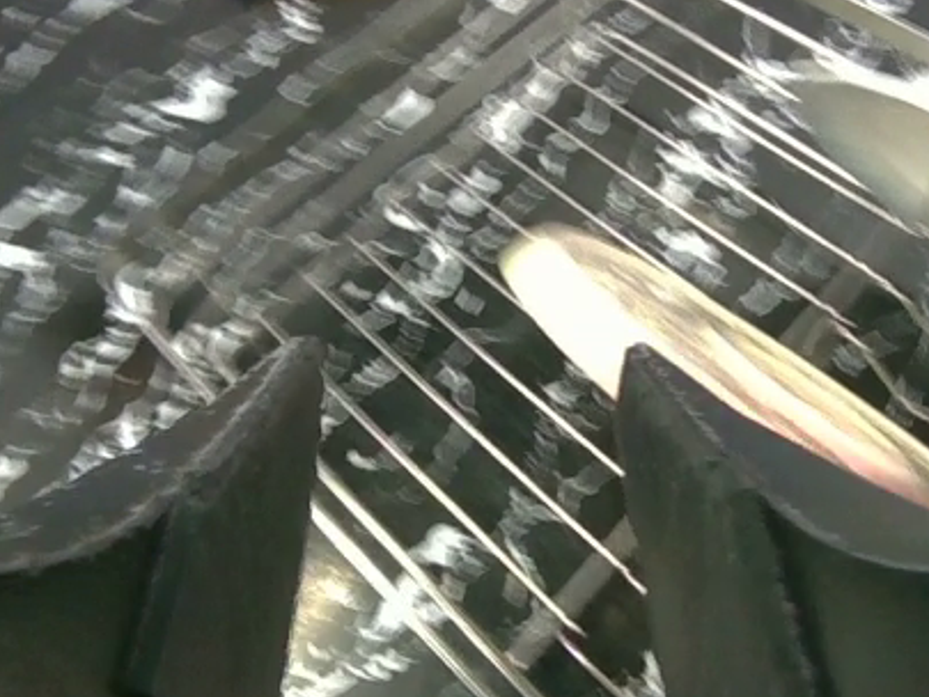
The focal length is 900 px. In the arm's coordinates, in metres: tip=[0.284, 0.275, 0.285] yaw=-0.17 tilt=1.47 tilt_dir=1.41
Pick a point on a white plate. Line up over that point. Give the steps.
White plate: at (597, 299)
Where the gripper would land: (549, 658)
Gap right in the picture ≈ 0.026 m
Gap up in the picture ≈ 0.052 m
Picture right, in the arm's axes = (cos(yaw), sin(yaw)) = (cos(-0.17), sin(-0.17)) = (0.986, -0.169)
Picture up, in the arm's axes = (-sin(yaw), cos(yaw)) = (0.169, 0.986)
Move = gap right × picture right + gap up × picture up = 0.026 × (0.986, -0.169) + 0.052 × (0.169, 0.986) = (0.034, 0.047) m
New position = tip + move = (0.284, 0.275) + (0.034, 0.047) = (0.318, 0.322) m
Length of the move = √(0.034² + 0.047²) = 0.058 m
Lined up already (within 0.02 m)? 0.058 ≥ 0.02, so no
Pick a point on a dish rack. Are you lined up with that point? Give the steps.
Dish rack: at (588, 76)
Where the gripper would land: (549, 658)
Gap right in the picture ≈ 0.039 m
Gap up in the picture ≈ 0.311 m
Picture right, in the arm's axes = (cos(yaw), sin(yaw)) = (cos(-0.17), sin(-0.17)) = (0.986, -0.169)
Picture up, in the arm's axes = (-sin(yaw), cos(yaw)) = (0.169, 0.986)
Move = gap right × picture right + gap up × picture up = 0.039 × (0.986, -0.169) + 0.311 × (0.169, 0.986) = (0.091, 0.300) m
New position = tip + move = (0.284, 0.275) + (0.091, 0.300) = (0.375, 0.575) m
Length of the move = √(0.091² + 0.300²) = 0.313 m
Lined up (within 0.02 m)? 0.313 ≥ 0.02, so no
